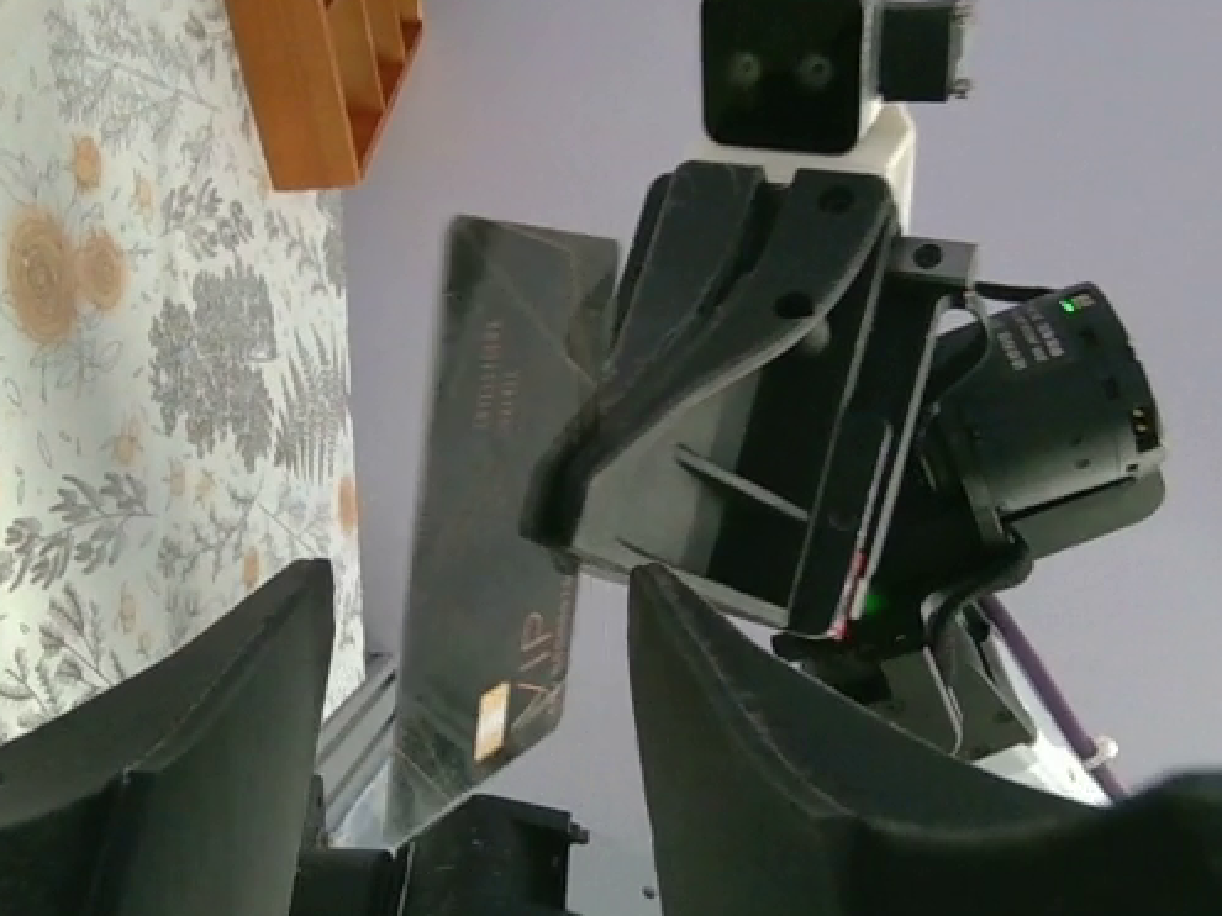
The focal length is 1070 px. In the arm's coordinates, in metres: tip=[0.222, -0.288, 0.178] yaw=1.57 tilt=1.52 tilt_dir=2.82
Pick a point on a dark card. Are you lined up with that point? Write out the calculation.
Dark card: at (532, 275)
Going straight down, the gripper lands at: (432, 583)
Error right in the picture ≈ -0.007 m (as if seen from straight overhead; perspective puts the point's pixel right of the landing spot)
Error up in the picture ≈ 0.044 m
Picture right, in the arm's axes = (cos(yaw), sin(yaw)) = (cos(1.57), sin(1.57)) = (0.001, 1.000)
Picture up, in the arm's axes = (-sin(yaw), cos(yaw)) = (-1.000, 0.001)
Move = error right * picture right + error up * picture up = -0.007 * (0.001, 1.000) + 0.044 * (-1.000, 0.001) = (-0.044, -0.007) m
Target = tip + move = (0.222, -0.288) + (-0.044, -0.007) = (0.178, -0.295) m
Distance to move = sqrt((-0.044)^2 + (-0.007)^2) = 0.045 m
Lined up (within 0.02 m)? 0.045 >= 0.02, so no
